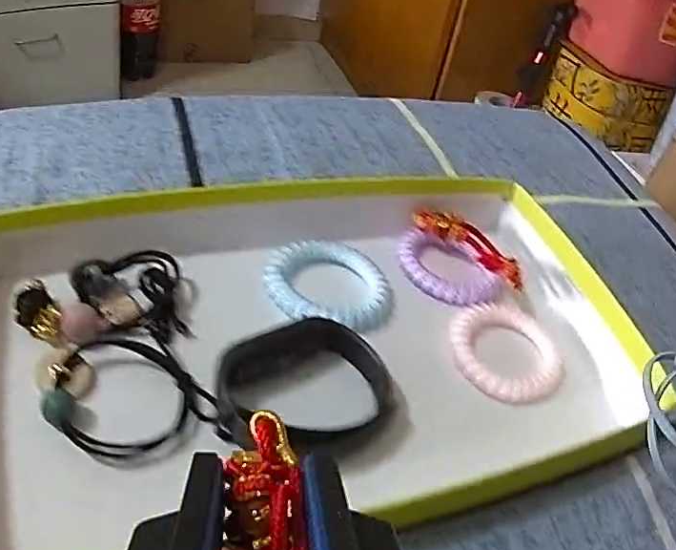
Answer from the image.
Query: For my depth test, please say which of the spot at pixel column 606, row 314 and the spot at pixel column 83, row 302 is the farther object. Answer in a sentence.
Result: The spot at pixel column 606, row 314 is the farther one.
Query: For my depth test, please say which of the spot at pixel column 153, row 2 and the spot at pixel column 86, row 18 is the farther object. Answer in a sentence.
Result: The spot at pixel column 153, row 2 is the farther one.
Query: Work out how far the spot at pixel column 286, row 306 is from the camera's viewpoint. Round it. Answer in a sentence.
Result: The spot at pixel column 286, row 306 sits about 24 centimeters away.
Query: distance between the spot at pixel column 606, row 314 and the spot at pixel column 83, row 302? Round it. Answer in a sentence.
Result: I'd say 23 centimeters.
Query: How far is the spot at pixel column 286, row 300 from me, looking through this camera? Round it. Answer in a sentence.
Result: The camera is 24 centimeters from the spot at pixel column 286, row 300.
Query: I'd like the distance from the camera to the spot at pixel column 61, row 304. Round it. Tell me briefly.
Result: Looks like 22 centimeters.
